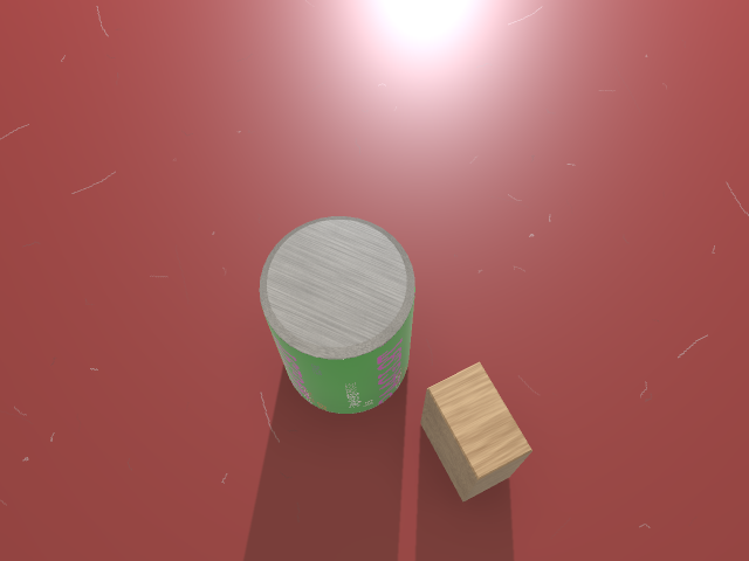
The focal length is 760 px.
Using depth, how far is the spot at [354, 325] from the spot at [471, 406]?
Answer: ~7.2 cm
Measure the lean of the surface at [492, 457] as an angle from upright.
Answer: ~90°
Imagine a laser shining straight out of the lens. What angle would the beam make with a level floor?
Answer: ~66°
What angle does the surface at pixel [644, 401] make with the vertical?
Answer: ~90°
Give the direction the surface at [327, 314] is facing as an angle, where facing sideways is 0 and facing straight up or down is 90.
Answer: ~90°
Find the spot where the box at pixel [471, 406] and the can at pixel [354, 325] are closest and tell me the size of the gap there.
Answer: ~2.3 cm
